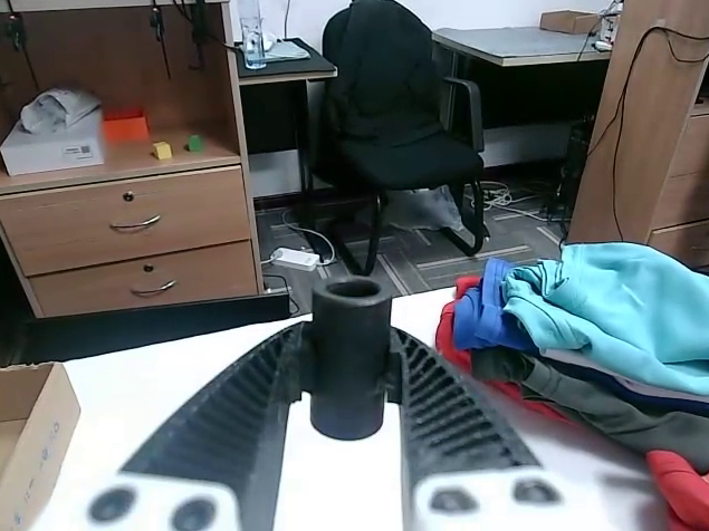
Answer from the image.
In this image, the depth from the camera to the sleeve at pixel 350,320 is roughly 11.7cm.
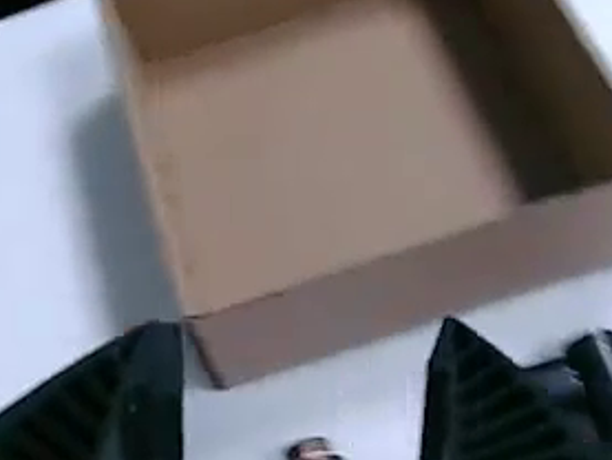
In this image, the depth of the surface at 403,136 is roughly 38.5cm.
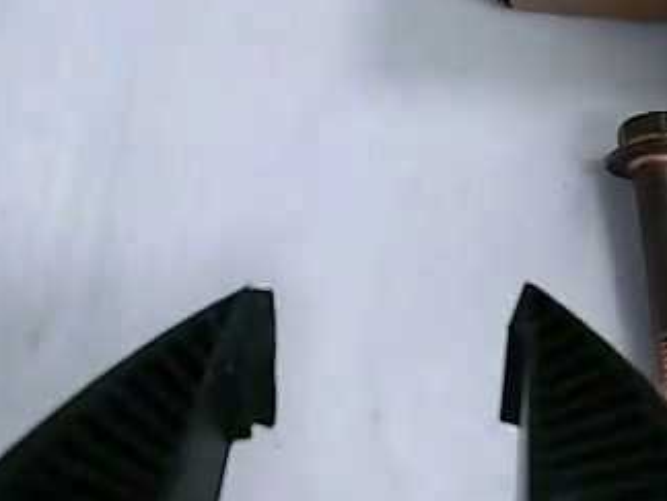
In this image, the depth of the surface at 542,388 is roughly 11.1cm.
